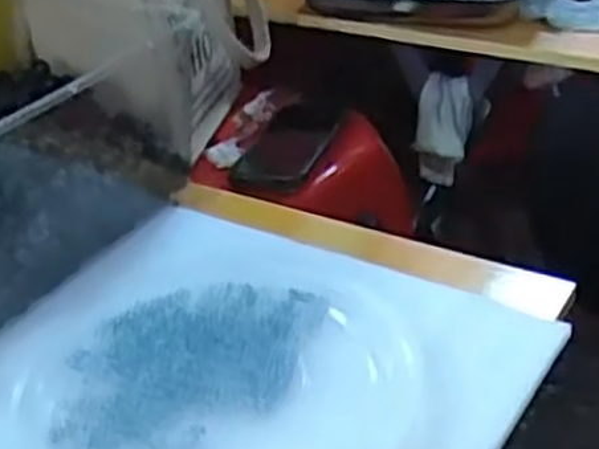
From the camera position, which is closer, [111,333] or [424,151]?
[111,333]

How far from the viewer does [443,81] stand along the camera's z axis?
1.134 m

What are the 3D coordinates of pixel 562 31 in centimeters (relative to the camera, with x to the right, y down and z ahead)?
(26.0, -19.1, 90.9)

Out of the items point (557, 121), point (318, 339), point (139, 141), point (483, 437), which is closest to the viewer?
point (483, 437)

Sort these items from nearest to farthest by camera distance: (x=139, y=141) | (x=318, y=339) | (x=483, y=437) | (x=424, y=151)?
(x=483, y=437), (x=318, y=339), (x=139, y=141), (x=424, y=151)

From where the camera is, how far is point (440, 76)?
1.139 metres

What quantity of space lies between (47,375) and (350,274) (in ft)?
0.731

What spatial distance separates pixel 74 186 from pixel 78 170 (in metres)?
0.022

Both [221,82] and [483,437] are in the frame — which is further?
[221,82]

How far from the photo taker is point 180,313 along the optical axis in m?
0.636

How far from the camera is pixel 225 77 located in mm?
982

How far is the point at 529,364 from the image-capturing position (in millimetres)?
584

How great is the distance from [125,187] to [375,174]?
32.9cm

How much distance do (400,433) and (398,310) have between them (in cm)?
11.1

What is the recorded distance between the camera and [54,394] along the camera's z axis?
0.575 meters

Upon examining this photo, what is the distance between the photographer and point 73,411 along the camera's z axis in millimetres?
559

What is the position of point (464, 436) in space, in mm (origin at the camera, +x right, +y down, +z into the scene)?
(98, 125, 535)

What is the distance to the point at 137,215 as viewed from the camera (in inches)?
28.58

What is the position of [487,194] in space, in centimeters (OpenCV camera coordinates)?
(29.5, -4.8, 143.5)

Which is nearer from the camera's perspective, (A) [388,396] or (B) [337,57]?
(A) [388,396]

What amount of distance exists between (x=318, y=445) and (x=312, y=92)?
0.632 m

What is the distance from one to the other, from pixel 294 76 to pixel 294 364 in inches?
21.88

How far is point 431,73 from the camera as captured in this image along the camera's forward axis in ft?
3.735
